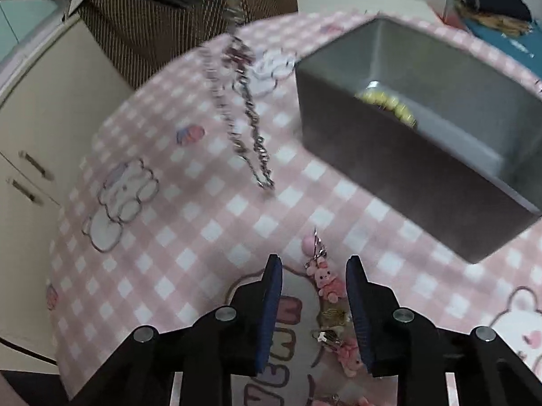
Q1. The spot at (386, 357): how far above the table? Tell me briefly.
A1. Its height is 0.077 meters.

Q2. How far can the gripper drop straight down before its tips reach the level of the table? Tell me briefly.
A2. The drop is 0.019 meters.

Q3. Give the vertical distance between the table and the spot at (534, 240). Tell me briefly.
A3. Its height is 0.000 meters.

